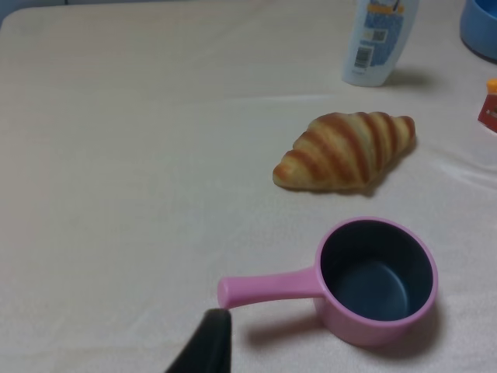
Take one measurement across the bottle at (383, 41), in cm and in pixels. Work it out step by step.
Real size: about 5.4 cm
Endpoints: (351, 35), (404, 46)
Size in pixels = sqrt((404 - 351)^2 + (46 - 35)^2) = 54 px
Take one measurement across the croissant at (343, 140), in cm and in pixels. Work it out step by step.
Real size: about 6.7 cm
Endpoints: (343, 113), (344, 189)
Size in pixels = sqrt((344 - 343)^2 + (189 - 113)^2) = 76 px
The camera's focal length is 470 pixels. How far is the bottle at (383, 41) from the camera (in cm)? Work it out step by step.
Distance = focal length * real size / size in pixels = 470 * 5.4 / 54 = 47.0 cm
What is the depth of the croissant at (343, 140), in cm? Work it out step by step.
Distance = focal length * real size / size in pixels = 470 * 6.7 / 76 = 41.4 cm
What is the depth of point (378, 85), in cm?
51.2
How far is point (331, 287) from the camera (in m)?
0.36
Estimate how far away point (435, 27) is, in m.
0.58
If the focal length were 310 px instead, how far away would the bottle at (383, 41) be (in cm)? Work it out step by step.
Distance = focal length * real size / size in pixels = 310 * 5.4 / 54 = 31.0 cm
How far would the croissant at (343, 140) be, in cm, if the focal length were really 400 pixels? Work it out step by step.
Distance = focal length * real size / size in pixels = 400 * 6.7 / 76 = 35.3 cm
